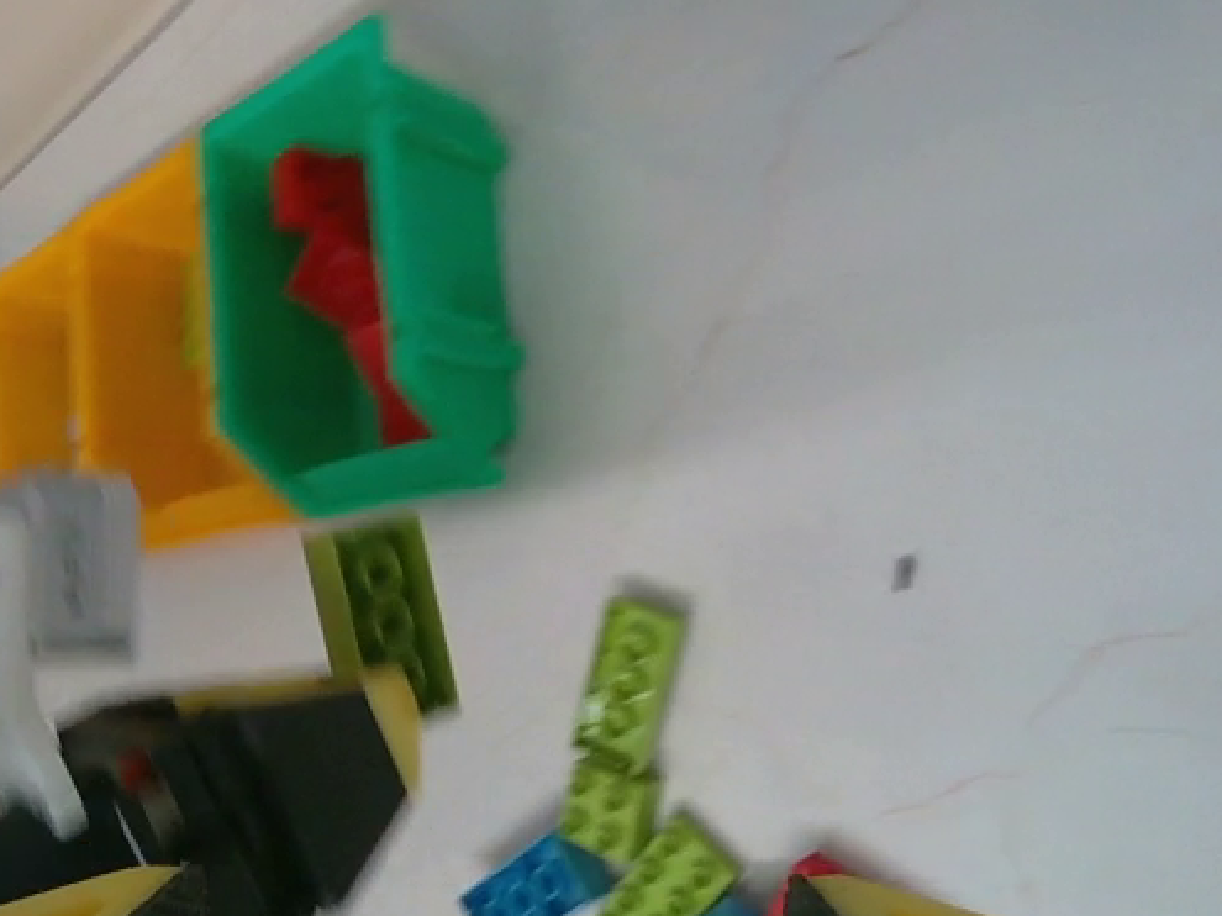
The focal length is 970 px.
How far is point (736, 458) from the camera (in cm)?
35.5
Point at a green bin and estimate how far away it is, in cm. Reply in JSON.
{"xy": [297, 408], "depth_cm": 45.7}
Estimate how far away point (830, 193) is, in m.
0.331
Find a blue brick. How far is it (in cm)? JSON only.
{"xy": [554, 875], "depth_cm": 38.7}
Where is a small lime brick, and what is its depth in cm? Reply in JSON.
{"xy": [680, 875], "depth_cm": 36.3}
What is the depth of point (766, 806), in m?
0.350
